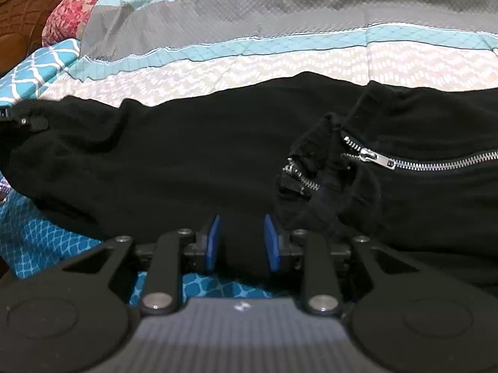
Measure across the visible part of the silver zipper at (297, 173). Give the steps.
Actual span ~ 2.8 cm
Endpoints: (287, 164), (315, 190)
Span in the image = sqrt((315 - 287)**2 + (190 - 164)**2) = 38 px
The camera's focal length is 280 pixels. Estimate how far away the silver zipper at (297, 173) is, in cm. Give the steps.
Depth = focal length * actual span / span in the image = 280 * 2.8 / 38 = 20.6 cm
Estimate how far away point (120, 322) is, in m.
0.046
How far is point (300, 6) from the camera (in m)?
0.578
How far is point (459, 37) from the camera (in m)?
0.340
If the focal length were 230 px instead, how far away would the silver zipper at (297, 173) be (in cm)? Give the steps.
Depth = focal length * actual span / span in the image = 230 * 2.8 / 38 = 16.9 cm
